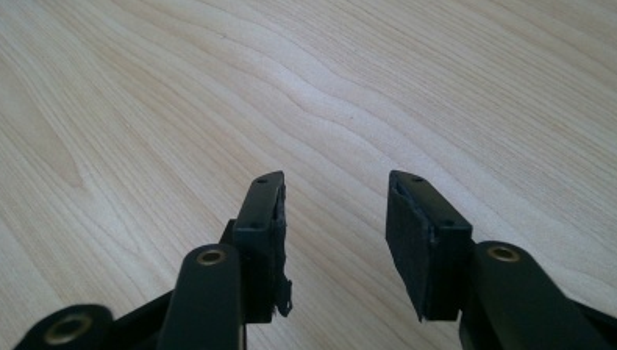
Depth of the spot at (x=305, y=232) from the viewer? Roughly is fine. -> 16 centimetres
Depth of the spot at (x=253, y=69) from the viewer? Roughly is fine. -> 19 centimetres
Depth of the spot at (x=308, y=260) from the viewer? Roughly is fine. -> 15 centimetres
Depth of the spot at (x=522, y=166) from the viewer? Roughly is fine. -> 16 centimetres
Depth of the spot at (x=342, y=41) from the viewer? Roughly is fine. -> 19 centimetres
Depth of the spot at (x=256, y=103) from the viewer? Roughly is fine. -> 18 centimetres
